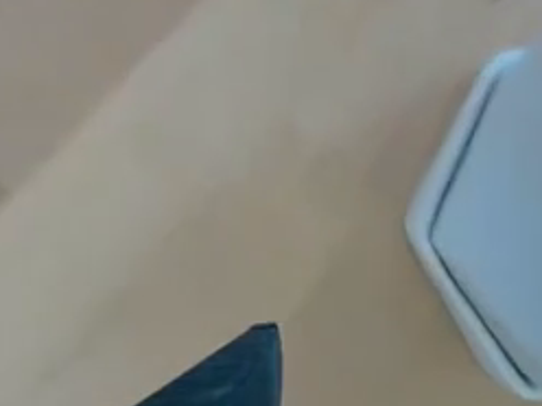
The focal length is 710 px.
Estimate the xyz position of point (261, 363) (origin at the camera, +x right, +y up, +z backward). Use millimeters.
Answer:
(-1, -20, -88)

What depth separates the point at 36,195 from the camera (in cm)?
23.6

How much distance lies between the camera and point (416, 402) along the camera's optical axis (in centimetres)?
25.0

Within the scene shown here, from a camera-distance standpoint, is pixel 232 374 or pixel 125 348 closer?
pixel 232 374

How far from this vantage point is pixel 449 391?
0.252 m

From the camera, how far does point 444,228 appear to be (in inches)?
9.82

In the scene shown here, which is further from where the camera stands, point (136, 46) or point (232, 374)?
point (136, 46)

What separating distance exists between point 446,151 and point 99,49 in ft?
0.410

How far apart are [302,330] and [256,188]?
52 millimetres

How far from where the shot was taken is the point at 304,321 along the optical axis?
0.246 metres

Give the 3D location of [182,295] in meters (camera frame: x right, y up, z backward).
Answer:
(-0.029, -0.031, -0.241)

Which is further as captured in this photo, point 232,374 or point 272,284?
point 272,284

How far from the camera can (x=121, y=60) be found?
0.794 feet

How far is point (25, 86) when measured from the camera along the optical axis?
0.779 ft

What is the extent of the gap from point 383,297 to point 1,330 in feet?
0.417

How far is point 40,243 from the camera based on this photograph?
0.773ft

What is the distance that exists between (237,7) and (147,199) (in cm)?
7.3

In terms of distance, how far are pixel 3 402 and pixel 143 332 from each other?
0.048 metres

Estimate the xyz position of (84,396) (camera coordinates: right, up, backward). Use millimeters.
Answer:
(-60, -63, -235)

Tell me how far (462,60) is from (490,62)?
11mm

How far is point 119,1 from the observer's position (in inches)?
9.56
